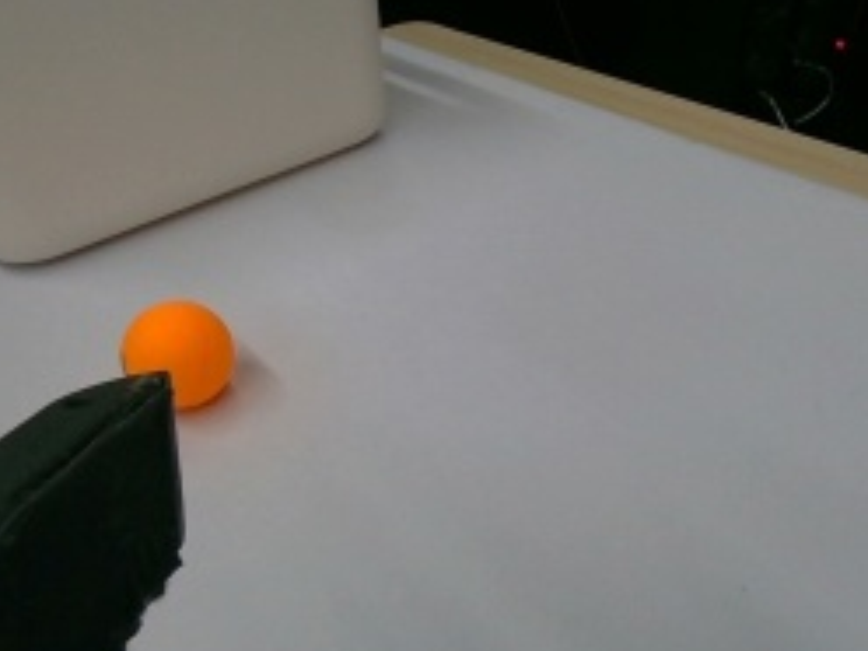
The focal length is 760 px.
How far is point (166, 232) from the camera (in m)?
0.40
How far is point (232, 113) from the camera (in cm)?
39.9
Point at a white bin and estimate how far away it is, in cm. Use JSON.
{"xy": [113, 64], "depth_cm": 34.9}
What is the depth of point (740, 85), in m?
1.45
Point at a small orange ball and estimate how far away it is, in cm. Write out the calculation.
Location: (180, 341)
Edge pixels: (138, 319), (229, 384)
Apparent size = √((229 − 138)² + (384 − 319)²) = 112 px
Physical size ≈ 4.0 cm
Distance from the camera = focal length × physical size / apparent size = 760 × 4.0 / 112 = 27.1 cm
